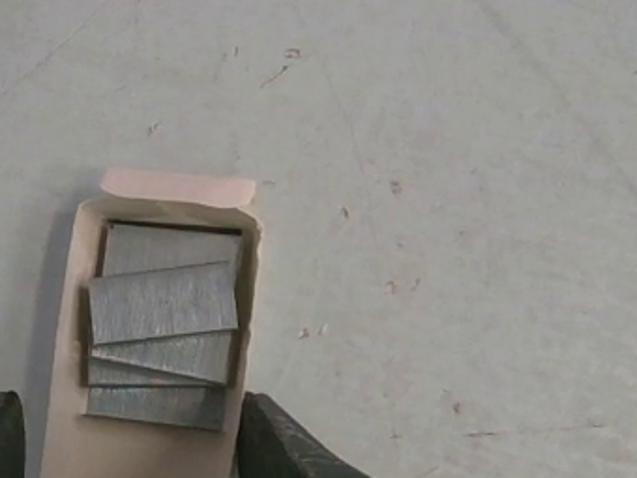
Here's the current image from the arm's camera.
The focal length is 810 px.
For this image, determine the depth of the spot at (298, 165). In centimeters, please. Roughly is fine. Leave out the unit.
16
Camera distance of the spot at (36, 53) (centimeters)? Roughly is fine. Leave out the unit.
16
Q: distance between the spot at (36, 53) and the spot at (482, 10) (centimeters)? Roughly is fine. Leave out the unit.
9
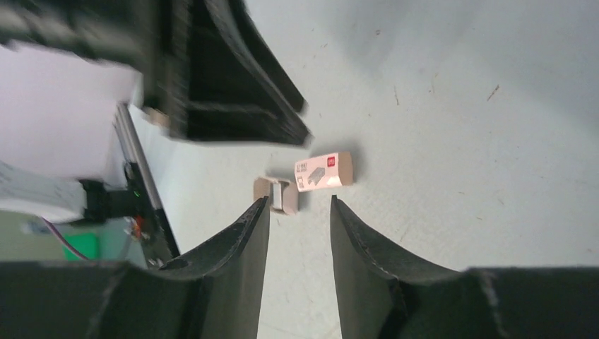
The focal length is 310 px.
For this image, determine the depth of the spot at (292, 184). In centimeters, please. Roughly is fine. Leave out the unit.
32
Camera distance of the spot at (241, 222) (centimeters)? Roughly is fine. Leave out the unit.
11
Q: distance between the spot at (292, 184) and the spot at (106, 68) (centimeters)? Roughly is fine. Leave out the unit.
66
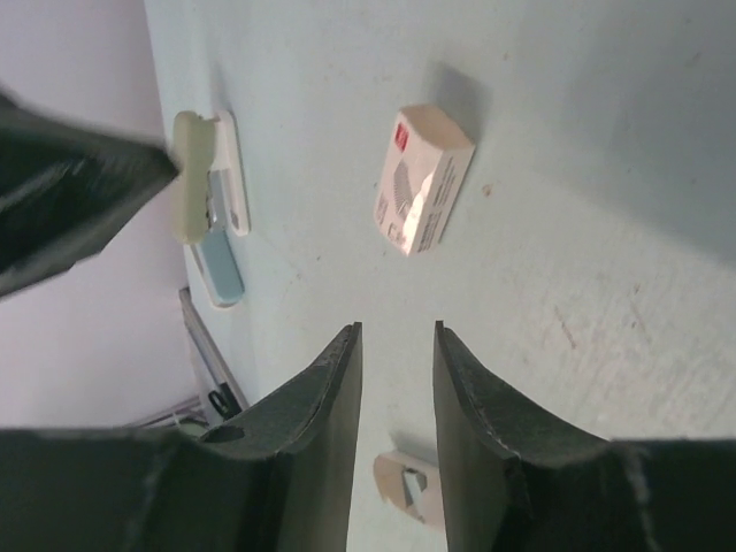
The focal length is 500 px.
For this image, determine the depth of the spot at (14, 237). In centimeters, please. Roughly is fine. Leave out the unit.
19
Camera distance of the spot at (606, 68) (centimeters)? Roughly is fine. Leave out the unit.
13
Q: distance between the spot at (606, 68) and the spot at (85, 384) (centimeters)? Roughly is fine. Leave out the unit.
95
